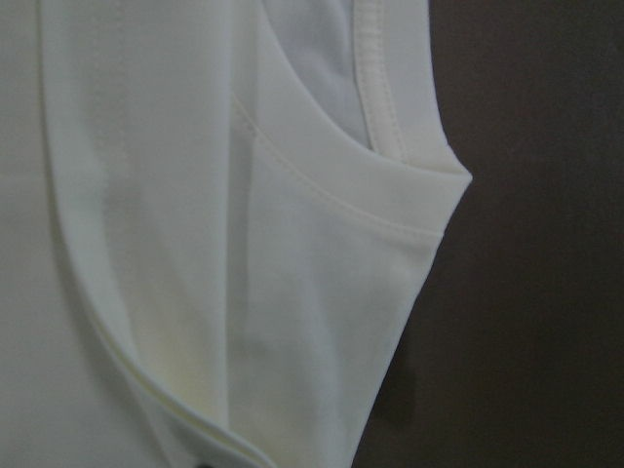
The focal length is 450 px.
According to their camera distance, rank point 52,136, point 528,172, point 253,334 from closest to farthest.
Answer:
point 52,136, point 253,334, point 528,172

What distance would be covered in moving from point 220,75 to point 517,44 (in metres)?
0.112

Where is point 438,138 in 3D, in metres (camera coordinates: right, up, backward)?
(0.045, 0.033, -0.161)

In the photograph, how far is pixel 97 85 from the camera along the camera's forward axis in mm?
128

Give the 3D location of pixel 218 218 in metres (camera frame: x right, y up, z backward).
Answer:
(-0.029, 0.004, -0.141)

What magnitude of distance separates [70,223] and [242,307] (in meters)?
0.056

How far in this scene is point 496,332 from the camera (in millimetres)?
177

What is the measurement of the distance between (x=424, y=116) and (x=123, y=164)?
10.1 centimetres

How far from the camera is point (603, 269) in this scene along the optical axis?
0.190 m

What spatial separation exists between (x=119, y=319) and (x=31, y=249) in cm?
3.1

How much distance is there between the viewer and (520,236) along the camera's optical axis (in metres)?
0.177

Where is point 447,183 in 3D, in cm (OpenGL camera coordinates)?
(4.7, 1.7, -16.0)

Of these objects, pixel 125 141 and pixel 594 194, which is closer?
pixel 125 141

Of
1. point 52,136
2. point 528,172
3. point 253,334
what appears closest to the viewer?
point 52,136

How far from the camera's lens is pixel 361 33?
0.491 ft

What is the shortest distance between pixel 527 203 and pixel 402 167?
0.190 feet

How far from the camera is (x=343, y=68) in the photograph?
149 millimetres

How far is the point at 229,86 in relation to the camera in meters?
0.139

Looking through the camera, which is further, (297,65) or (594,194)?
(594,194)

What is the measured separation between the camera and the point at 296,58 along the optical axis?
144 mm

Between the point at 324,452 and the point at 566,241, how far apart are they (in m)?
0.126

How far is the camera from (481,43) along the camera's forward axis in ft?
0.539

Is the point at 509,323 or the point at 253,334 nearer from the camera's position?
the point at 253,334
